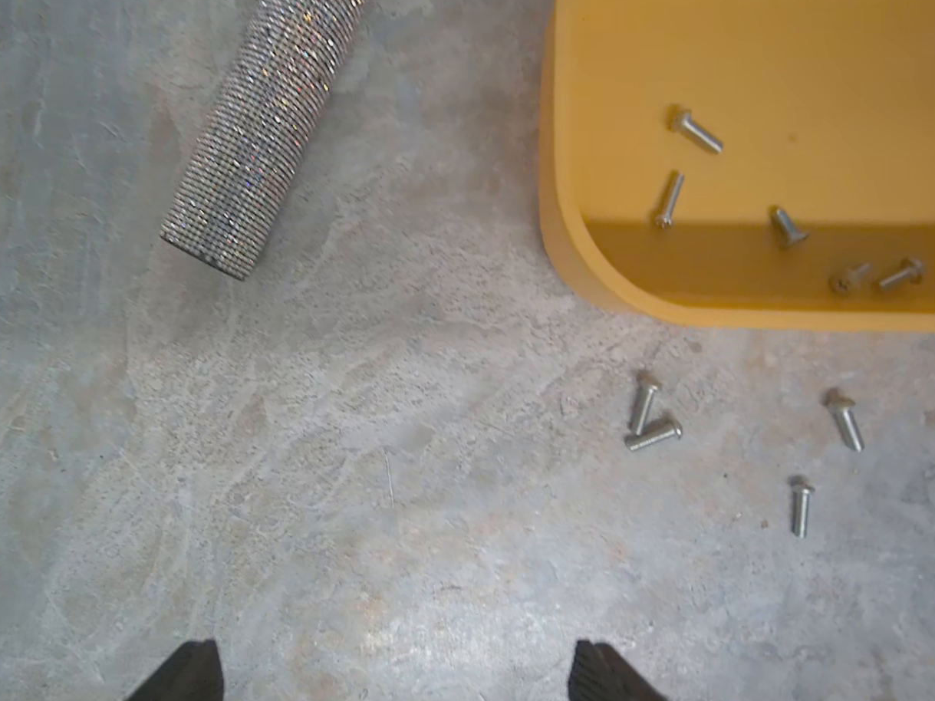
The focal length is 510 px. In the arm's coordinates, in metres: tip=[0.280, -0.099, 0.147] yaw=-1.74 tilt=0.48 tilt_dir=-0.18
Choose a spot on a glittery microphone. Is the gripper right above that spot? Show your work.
Glittery microphone: pixel (298, 34)
Going straight down, the gripper lands at: (398, 489)
Gap right in the image ≈ -0.037 m
Gap up in the image ≈ 0.170 m
Image right, in the arm's axes = (cos(yaw), sin(yaw)) = (cos(-1.74), sin(-1.74)) = (-0.168, -0.986)
Image up, in the arm's axes = (-sin(yaw), cos(yaw)) = (0.986, -0.168)
Move = gap right × image right + gap up × image up = -0.037 × (-0.168, -0.986) + 0.170 × (0.986, -0.168) = (0.174, 0.008) m
Target = tip + move = (0.280, -0.099) + (0.174, 0.008) = (0.454, -0.091) m
Length of the move = √(0.174² + 0.008²) = 0.174 m
Lined up (within 0.02 m)? 0.174 ≥ 0.02, so no
